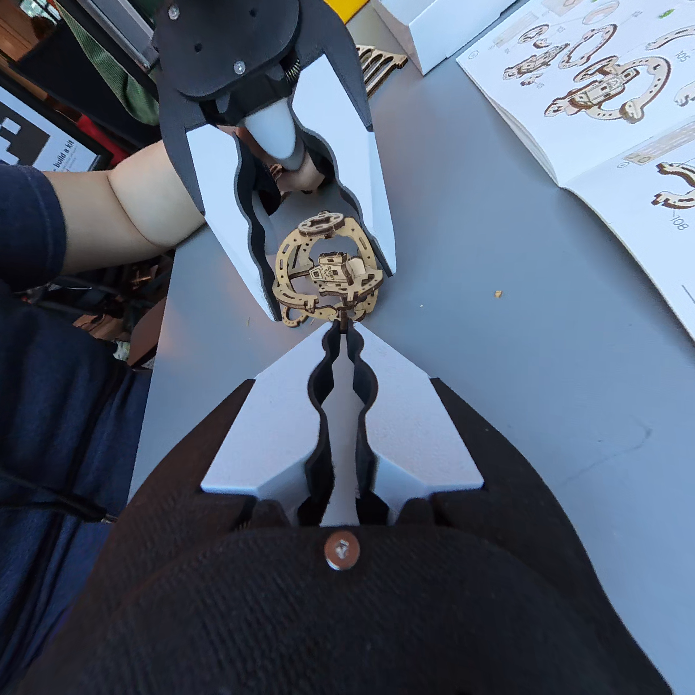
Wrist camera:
Weighing pixel [524, 208] against pixel [690, 347] for camera distance, the nearer is pixel [690, 347].
From the look of it, pixel [501, 169] is 160 mm from the camera.
The distance between the lens and pixel [438, 396] is 88 mm.
In camera coordinates, pixel [670, 559] has a depth of 84 mm.
Along the camera's viewing axis, pixel [317, 365] is 101 mm out.
The depth of pixel [678, 458] is 90 mm.
In the real scene, pixel [317, 365] and pixel [678, 458] are separated by 117 mm, point to point.
